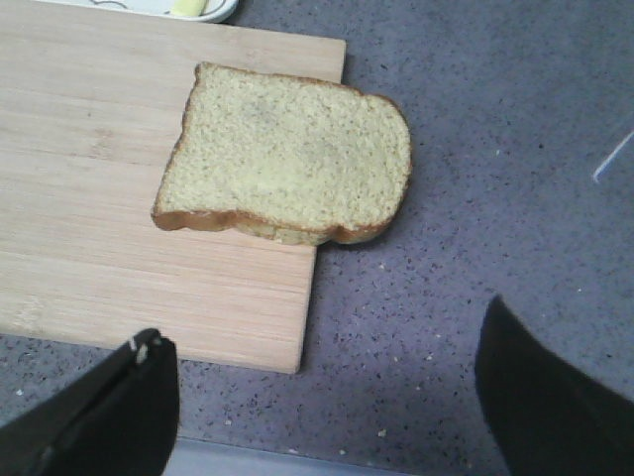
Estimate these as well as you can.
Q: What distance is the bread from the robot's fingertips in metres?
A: 0.188
